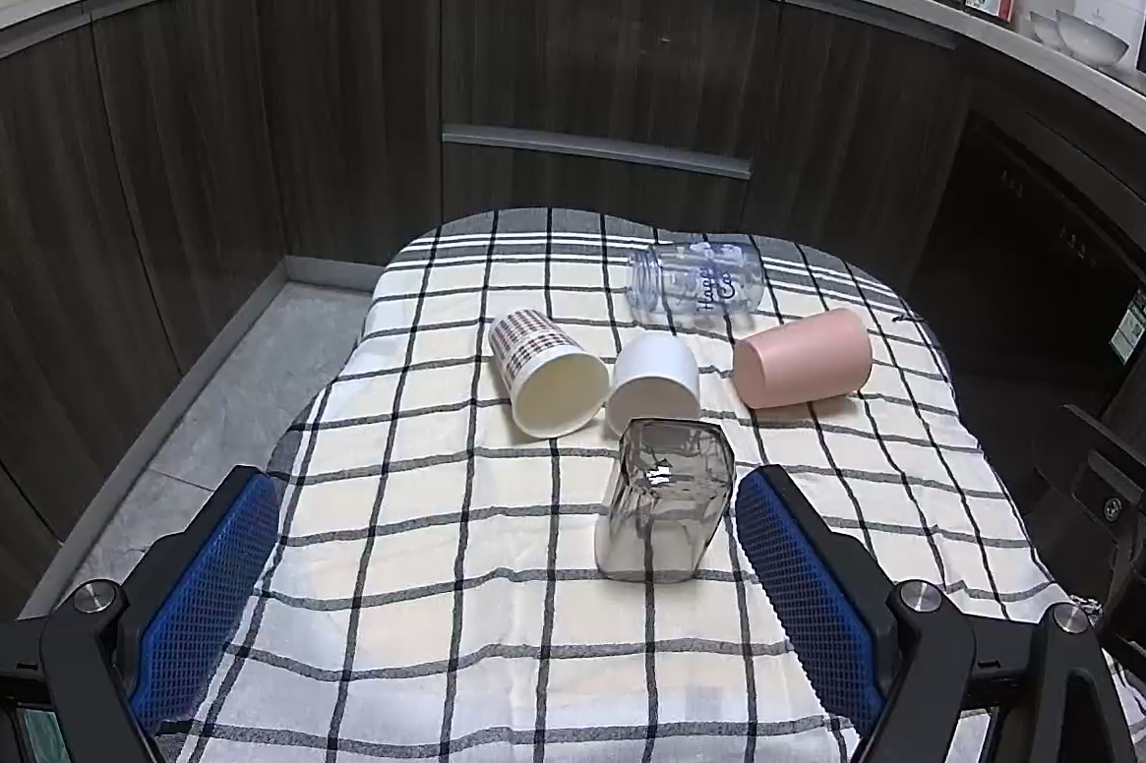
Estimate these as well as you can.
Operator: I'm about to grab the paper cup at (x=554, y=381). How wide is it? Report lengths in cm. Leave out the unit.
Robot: 6.2
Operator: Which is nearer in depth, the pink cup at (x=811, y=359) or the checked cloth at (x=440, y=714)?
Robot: checked cloth
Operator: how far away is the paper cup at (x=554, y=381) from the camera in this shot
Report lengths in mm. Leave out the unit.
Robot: 412
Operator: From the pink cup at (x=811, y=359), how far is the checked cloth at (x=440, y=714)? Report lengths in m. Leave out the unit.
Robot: 0.364
